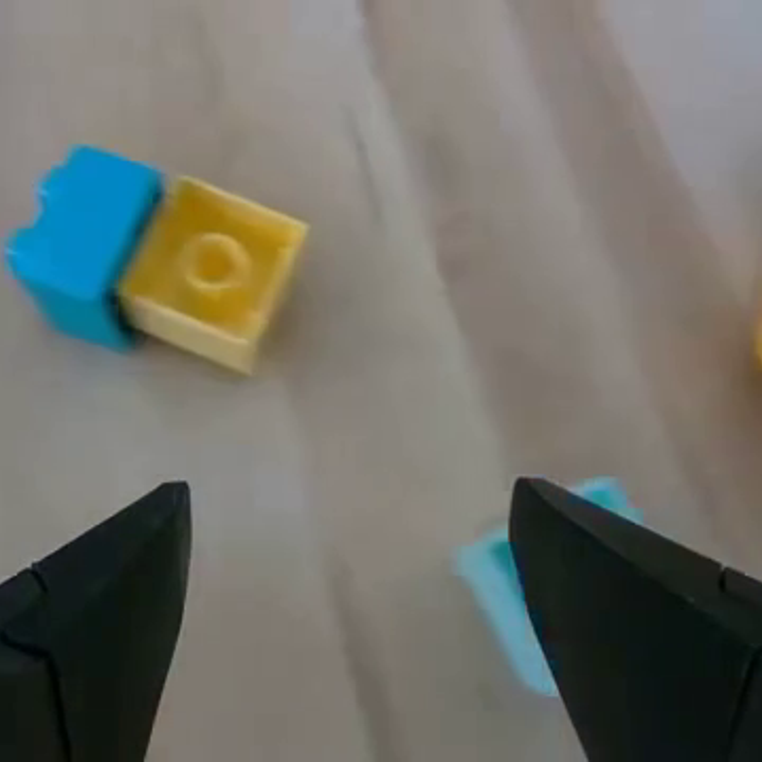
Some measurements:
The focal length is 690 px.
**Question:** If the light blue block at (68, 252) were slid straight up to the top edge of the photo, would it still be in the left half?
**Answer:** yes

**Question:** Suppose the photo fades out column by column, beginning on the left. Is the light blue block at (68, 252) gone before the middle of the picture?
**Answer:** yes

